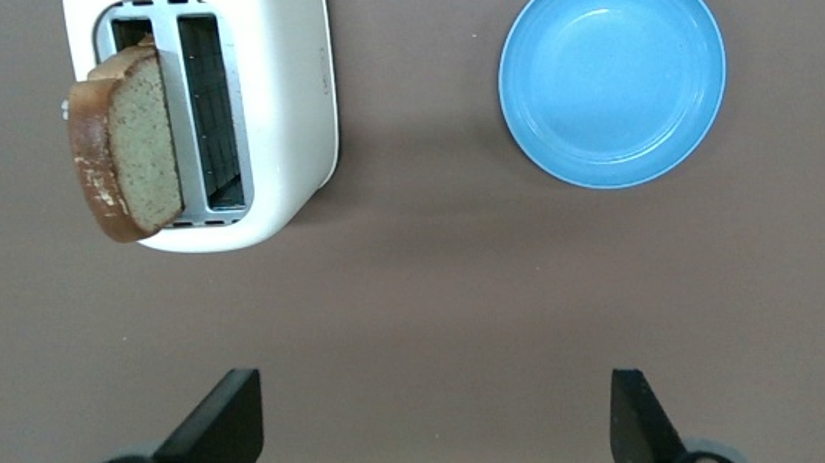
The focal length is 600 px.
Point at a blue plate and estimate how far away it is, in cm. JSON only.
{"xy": [612, 74], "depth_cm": 53.3}
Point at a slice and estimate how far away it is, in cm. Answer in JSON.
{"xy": [121, 138], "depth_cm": 32.8}
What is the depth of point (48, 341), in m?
0.600
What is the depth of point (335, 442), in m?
0.635
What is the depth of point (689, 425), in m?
0.633
